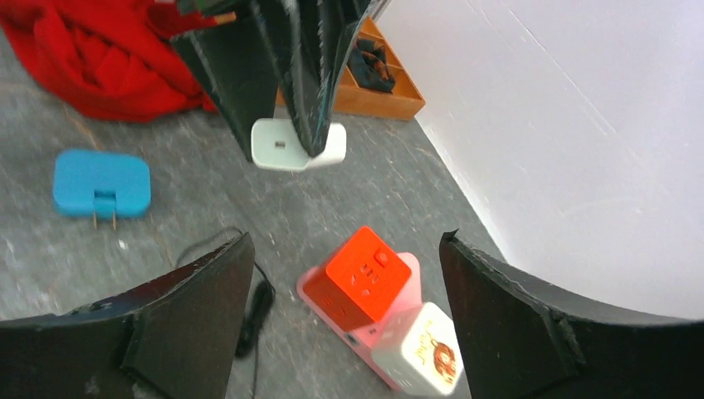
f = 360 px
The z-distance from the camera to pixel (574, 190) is 55.4 centimeters.
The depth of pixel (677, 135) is 46.7 centimeters.
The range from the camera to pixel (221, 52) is 19.7 centimeters.
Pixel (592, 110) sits 52.7 centimeters from the camera.
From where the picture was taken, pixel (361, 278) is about 28.1 centimeters away.
